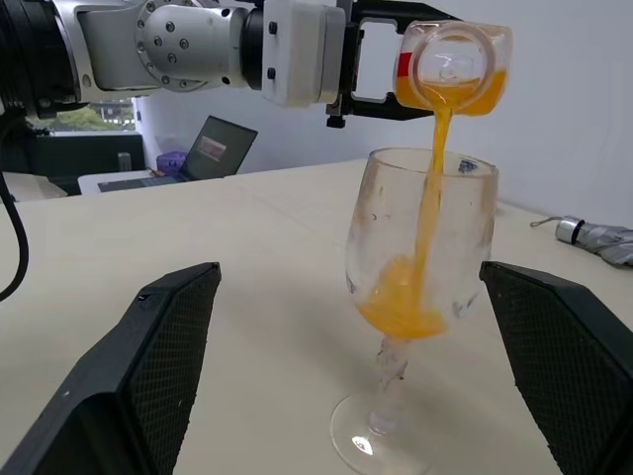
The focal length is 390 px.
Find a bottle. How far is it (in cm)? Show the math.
Position in the image: (451, 63)
Edges: (397, 59), (508, 73)
Size in the image = sqrt((508 - 397)^2 + (73 - 59)^2) = 112 px
True size ≈ 5.4 cm
Distance = focal length * true size / size in the image = 390 * 5.4 / 112 = 18.8 cm
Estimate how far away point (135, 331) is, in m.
0.066
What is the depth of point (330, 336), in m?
0.335
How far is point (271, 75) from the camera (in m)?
0.201
